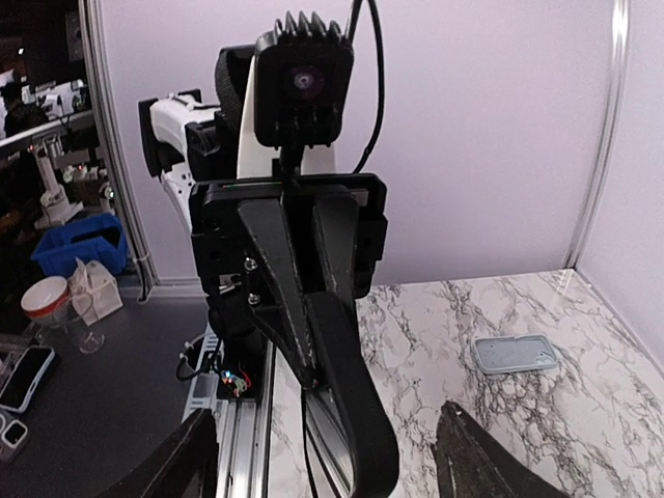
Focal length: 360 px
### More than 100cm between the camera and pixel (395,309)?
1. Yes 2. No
2

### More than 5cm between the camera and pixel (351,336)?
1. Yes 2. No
1

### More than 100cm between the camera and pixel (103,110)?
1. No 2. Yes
1

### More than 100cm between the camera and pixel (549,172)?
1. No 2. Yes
1

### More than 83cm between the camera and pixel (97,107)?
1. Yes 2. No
2

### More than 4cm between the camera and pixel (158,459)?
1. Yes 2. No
1

